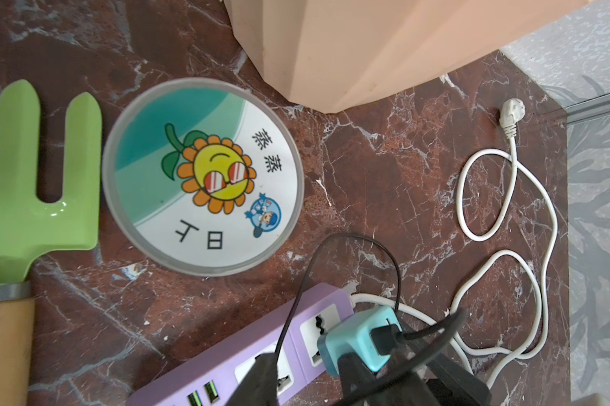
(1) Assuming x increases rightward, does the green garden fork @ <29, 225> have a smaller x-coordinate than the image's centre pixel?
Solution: Yes.
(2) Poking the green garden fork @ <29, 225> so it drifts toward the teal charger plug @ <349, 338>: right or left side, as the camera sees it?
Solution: Left.
